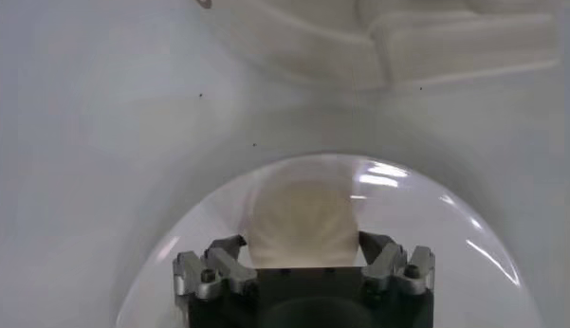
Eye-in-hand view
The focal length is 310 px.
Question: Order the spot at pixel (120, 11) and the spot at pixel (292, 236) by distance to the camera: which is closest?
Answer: spot at pixel (292, 236)

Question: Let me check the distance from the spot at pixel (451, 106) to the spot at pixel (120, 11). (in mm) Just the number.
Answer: 294

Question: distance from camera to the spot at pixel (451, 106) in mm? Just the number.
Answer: 271

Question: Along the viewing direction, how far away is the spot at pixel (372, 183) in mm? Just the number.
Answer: 238

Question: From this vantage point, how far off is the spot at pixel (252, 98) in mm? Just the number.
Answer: 263

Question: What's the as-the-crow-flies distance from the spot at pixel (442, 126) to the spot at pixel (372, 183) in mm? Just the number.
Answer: 90

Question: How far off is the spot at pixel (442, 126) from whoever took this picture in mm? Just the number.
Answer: 268

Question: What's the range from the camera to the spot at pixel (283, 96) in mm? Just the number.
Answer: 264

